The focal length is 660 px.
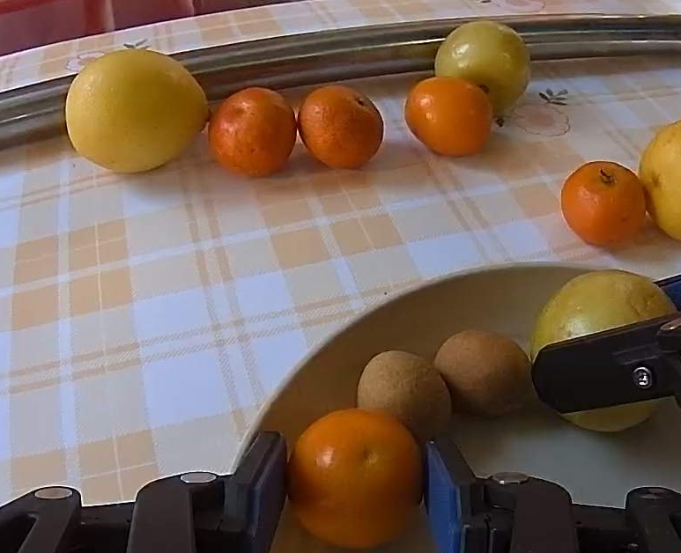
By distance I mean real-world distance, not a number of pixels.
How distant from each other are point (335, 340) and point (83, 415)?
8.8 centimetres

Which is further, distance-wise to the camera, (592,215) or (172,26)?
(172,26)

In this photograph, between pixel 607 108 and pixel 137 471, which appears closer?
pixel 137 471

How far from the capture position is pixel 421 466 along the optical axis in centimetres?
14.5

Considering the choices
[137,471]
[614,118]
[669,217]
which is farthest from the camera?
[614,118]

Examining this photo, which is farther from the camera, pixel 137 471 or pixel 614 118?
pixel 614 118

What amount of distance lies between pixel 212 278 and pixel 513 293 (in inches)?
4.30

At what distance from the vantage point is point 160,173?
0.940 ft

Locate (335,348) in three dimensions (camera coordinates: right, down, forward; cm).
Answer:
(-0.2, 2.0, 18.4)

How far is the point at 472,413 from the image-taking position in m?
0.189

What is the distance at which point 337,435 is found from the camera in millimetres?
142

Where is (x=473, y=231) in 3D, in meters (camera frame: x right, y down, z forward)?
(0.053, -0.018, 0.262)

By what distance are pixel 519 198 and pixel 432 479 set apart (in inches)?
6.79

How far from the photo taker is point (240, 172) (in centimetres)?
27.7

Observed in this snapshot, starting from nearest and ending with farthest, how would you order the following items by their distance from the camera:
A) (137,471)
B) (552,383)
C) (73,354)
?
(552,383), (137,471), (73,354)

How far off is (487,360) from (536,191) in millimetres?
122

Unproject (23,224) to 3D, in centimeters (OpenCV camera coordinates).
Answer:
(-13.8, -2.3, 26.5)

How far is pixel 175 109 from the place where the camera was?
26.5cm

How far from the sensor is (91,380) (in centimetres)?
20.9

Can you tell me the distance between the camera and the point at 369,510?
0.136 meters

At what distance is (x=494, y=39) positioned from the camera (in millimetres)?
296

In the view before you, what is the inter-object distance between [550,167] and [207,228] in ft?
0.514

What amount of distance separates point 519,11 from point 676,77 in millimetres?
121
